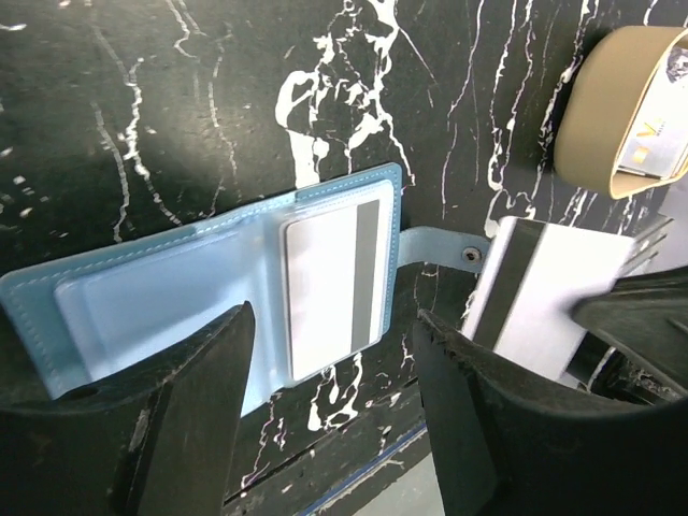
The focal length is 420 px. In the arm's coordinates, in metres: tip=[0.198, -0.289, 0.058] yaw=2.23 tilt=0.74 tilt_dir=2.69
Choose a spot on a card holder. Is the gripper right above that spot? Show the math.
Card holder: at (309, 253)
Where the gripper would land: (278, 271)
Error right in the image ~ 0.014 m
Error up in the image ~ 0.004 m
Image right, in the arm's axes = (cos(yaw), sin(yaw)) = (cos(2.23), sin(2.23)) = (-0.612, 0.790)
Image up, in the arm's axes = (-sin(yaw), cos(yaw)) = (-0.790, -0.612)
Move = error right * image right + error up * image up = 0.014 * (-0.612, 0.790) + 0.004 * (-0.790, -0.612) = (-0.012, 0.009) m
New position = tip + move = (0.198, -0.289) + (-0.012, 0.009) = (0.186, -0.280) m
Distance to move = sqrt((-0.012)**2 + 0.009**2) = 0.015 m
Lined up (within 0.02 m)? 0.015 < 0.02, so yes
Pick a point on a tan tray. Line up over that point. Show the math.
Tan tray: at (615, 77)
Where the gripper would land: (278, 271)
Error right in the image ~ 0.214 m
Error up in the image ~ 0.056 m
Image right, in the arm's axes = (cos(yaw), sin(yaw)) = (cos(2.23), sin(2.23)) = (-0.612, 0.790)
Image up, in the arm's axes = (-sin(yaw), cos(yaw)) = (-0.790, -0.612)
Move = error right * image right + error up * image up = 0.214 * (-0.612, 0.790) + 0.056 * (-0.790, -0.612) = (-0.175, 0.135) m
New position = tip + move = (0.198, -0.289) + (-0.175, 0.135) = (0.023, -0.154) m
Distance to move = sqrt((-0.175)**2 + 0.135**2) = 0.221 m
Lined up before moving (within 0.02 m)? 0.221 >= 0.02, so no
